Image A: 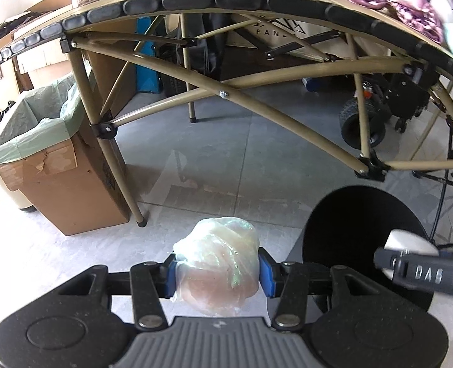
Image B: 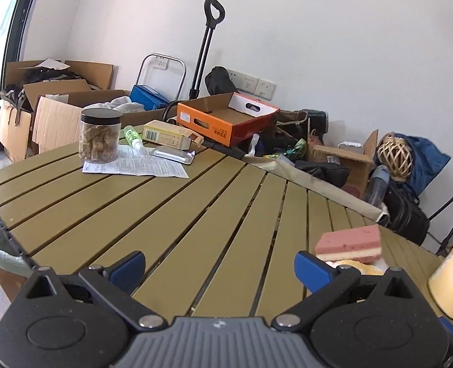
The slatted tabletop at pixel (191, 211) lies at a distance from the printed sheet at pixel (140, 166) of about 15.8 centimetres.
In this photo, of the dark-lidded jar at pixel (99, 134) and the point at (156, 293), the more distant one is the dark-lidded jar at pixel (99, 134).
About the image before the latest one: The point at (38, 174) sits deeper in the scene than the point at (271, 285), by 22.8 centimetres.
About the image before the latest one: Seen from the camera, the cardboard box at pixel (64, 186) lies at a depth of 39.0 centimetres.
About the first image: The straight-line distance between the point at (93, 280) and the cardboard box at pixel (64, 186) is 41.7 centimetres.
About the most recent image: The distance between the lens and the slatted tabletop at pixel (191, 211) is 35.5 centimetres.
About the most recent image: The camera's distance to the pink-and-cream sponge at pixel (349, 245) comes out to 28.6 centimetres.
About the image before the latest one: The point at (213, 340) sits 5.0 centimetres from the camera.
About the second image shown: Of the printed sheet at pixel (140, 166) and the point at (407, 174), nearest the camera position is the printed sheet at pixel (140, 166).
